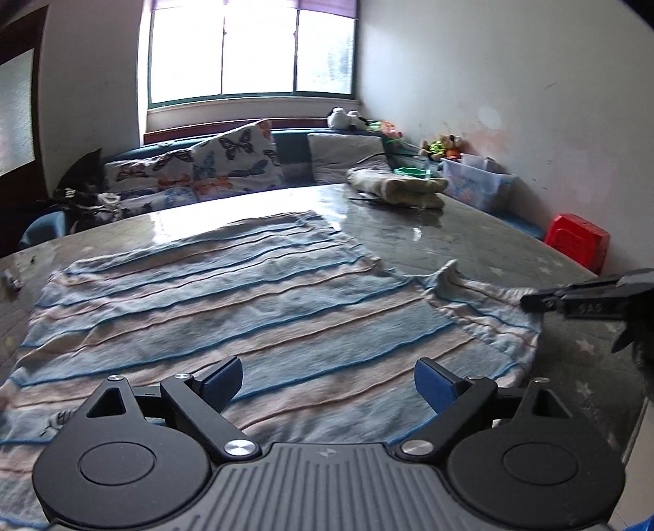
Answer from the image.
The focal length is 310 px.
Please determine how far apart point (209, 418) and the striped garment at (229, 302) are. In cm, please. about 21.1 cm
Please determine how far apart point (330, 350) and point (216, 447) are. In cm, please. about 16.8 cm
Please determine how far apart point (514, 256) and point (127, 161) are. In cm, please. about 198.7 cm
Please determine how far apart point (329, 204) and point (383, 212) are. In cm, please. about 10.1 cm
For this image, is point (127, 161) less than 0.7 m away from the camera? no
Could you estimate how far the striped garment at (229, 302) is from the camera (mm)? about 274 mm
